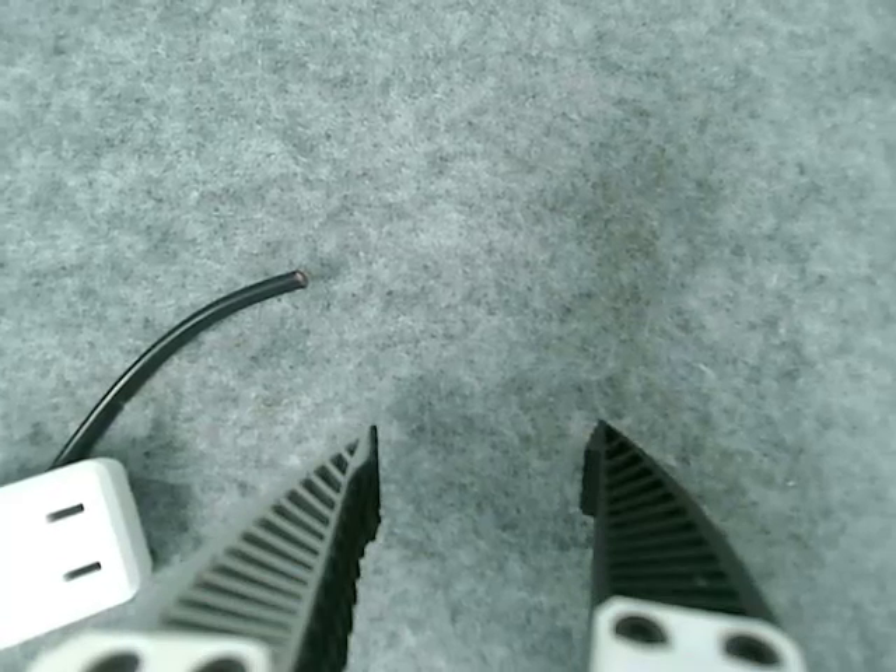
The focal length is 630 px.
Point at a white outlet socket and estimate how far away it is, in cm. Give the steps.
Location: (63, 553)
Endpoints: (36, 477), (81, 619)
Span in the image = √((81 - 36)² + (619 - 477)²) = 149 px
Actual span ≈ 2.7 cm
Depth = focal length × actual span / span in the image = 630 × 2.7 / 149 = 11.4 cm
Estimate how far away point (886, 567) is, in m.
0.140
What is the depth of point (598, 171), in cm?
15.0
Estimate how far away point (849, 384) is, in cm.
14.6
